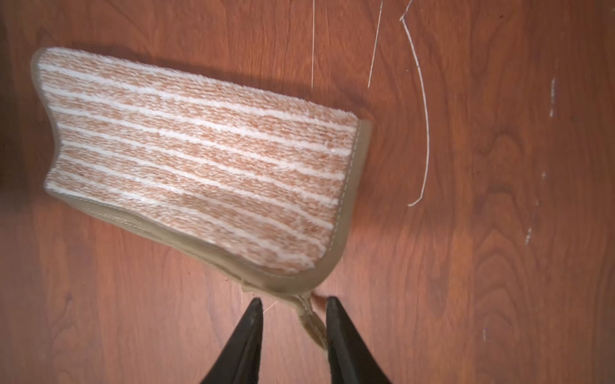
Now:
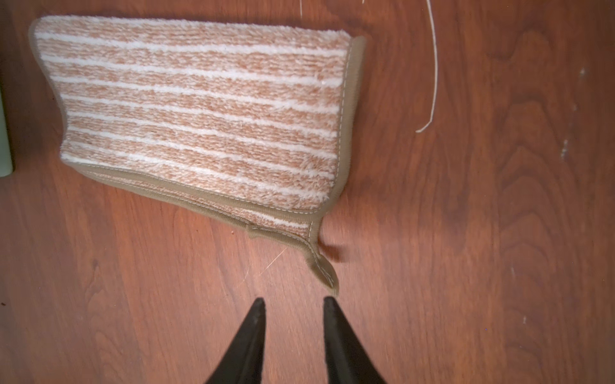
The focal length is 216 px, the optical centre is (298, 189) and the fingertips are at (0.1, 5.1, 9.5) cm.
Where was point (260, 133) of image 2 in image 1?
[258, 188]
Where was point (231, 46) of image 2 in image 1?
[246, 106]
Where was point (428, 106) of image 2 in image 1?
[419, 184]
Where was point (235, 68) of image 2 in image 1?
[246, 126]
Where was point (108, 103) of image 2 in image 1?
[108, 138]
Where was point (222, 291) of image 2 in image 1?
[210, 337]
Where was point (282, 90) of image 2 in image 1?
[290, 152]
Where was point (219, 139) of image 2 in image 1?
[220, 190]
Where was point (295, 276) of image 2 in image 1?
[286, 327]
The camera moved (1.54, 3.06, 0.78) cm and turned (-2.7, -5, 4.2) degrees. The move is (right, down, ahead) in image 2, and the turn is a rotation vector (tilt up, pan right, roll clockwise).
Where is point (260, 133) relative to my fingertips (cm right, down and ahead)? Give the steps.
Same point in image 1: (258, 188)
Lens distortion: small, but non-square pixels can throw off triangulation
Depth ~ 15.0 cm
Right of the camera ~ -2.7 cm
Down from the camera ~ -3.6 cm
Offset = (right, down, depth) - fingertips = (-2.7, -3.6, 15.0) - (0.1, 5.1, 9.5) = (-2.8, -8.7, 5.5) cm
Between the fingers? no
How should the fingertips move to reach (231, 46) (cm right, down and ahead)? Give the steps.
Same point in image 1: (246, 106)
Lens distortion: small
Corrected for the turn = (246, 106) rotated by (2.7, 5, -4.2) degrees = (259, 99)
Disparity in y = 99 - 46 = 53 px
Pixels from centre = 99 - 189 = -90 px
Depth = (focal length * move down - pixels from centre * move ahead) / disparity = (216 * 3.06 - (-90) * 0.78) / 53 = (660.96 - (-70.2)) / 53 = 731.16 / 53 = 13.8 cm
Right of the camera ~ -4.3 cm
Down from the camera ~ -8.5 cm
Offset = (right, down, depth) - fingertips = (-4.3, -8.5, 13.8) - (0.1, 5.1, 9.5) = (-4.4, -13.6, 4.3) cm
Between the fingers? no
